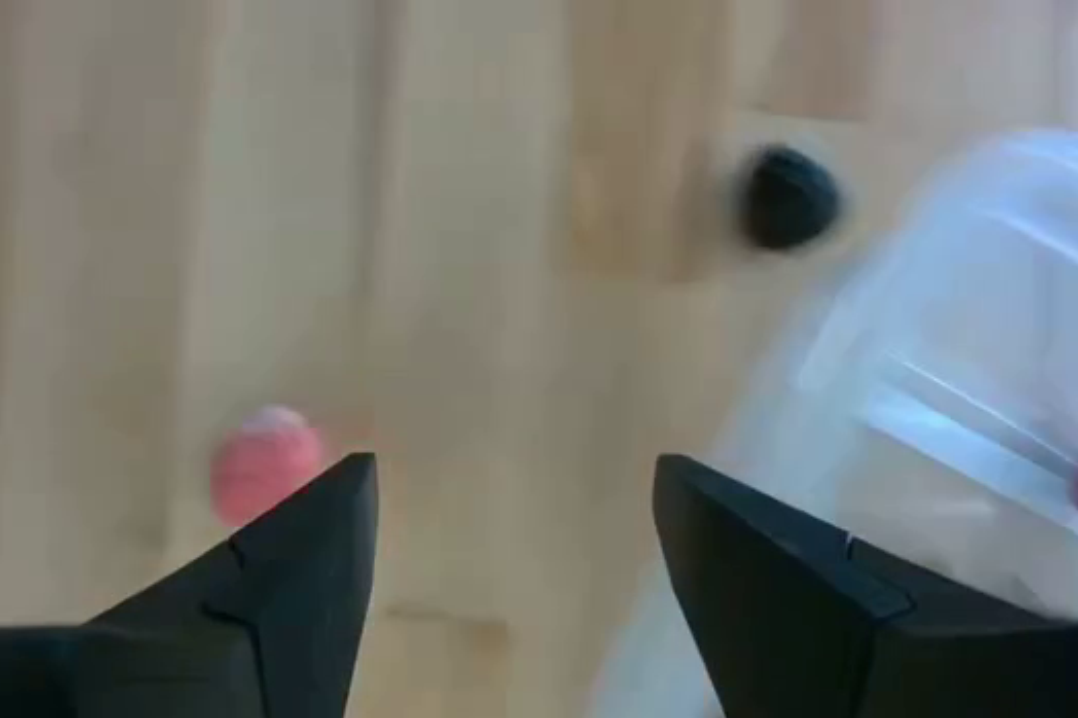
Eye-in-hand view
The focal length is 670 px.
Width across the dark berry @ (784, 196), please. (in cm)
2.9cm

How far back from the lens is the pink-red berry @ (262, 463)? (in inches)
6.8in

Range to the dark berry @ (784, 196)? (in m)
0.180m

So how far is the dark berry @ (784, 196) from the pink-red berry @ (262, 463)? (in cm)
15.6cm

